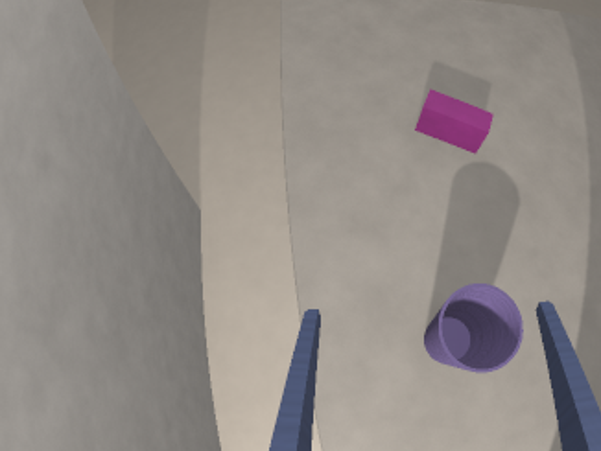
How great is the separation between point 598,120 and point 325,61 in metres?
0.447

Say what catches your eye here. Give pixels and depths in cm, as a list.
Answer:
- cup [476,330]: 36.7 cm
- block [454,122]: 43.7 cm

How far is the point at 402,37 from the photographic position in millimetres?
556

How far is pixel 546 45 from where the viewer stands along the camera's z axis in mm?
550

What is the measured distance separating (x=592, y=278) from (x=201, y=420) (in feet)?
3.297

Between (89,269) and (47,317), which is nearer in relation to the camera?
(47,317)

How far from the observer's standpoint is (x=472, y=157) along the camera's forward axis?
468mm

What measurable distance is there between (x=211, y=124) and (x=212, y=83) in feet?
0.718

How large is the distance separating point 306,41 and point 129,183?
48.6 cm

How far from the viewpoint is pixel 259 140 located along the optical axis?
147.4 cm

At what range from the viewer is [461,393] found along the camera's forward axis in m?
0.364

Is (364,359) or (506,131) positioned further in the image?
(506,131)

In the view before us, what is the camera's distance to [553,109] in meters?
0.494

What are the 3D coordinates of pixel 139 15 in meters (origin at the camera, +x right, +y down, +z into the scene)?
(-0.943, -1.106, 1.845)

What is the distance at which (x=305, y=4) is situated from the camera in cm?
59.6

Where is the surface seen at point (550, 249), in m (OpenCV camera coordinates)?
(0.304, 0.032, 0.413)

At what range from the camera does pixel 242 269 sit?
1.292m
